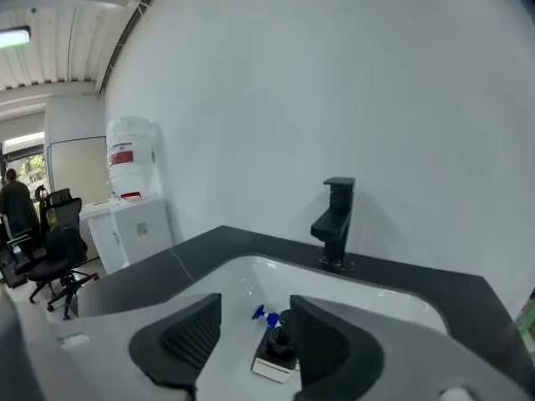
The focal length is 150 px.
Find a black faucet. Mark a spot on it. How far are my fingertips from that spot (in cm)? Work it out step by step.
Where the fingertips would meet: pixel (243, 290), depth ≈ 10.7 cm
Black faucet: pixel (331, 228), depth ≈ 19.9 cm
Ahead = object depth - fingertip depth = 19.9 - 10.7 = 9.2 cm
Right of the fingertips ≈ 11.4 cm
Down from the fingertips ≈ -3.8 cm
Distance = √(ahead² + right² + down²) = √(9.2² + 11.4² + (-3.8)²) = 15.1 cm
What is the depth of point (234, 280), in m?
0.339
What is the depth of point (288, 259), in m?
0.346
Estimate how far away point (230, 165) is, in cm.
49.1
